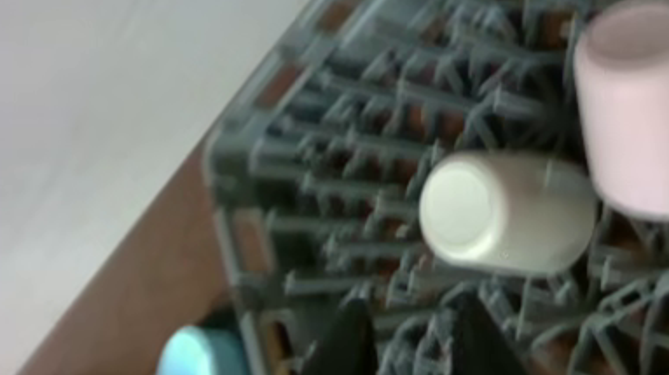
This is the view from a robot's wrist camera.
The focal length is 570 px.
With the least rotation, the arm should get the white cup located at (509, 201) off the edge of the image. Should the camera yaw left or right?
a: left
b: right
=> a
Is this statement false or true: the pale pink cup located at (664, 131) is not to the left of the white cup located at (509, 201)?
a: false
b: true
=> b
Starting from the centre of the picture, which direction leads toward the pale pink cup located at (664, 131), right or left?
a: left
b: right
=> b
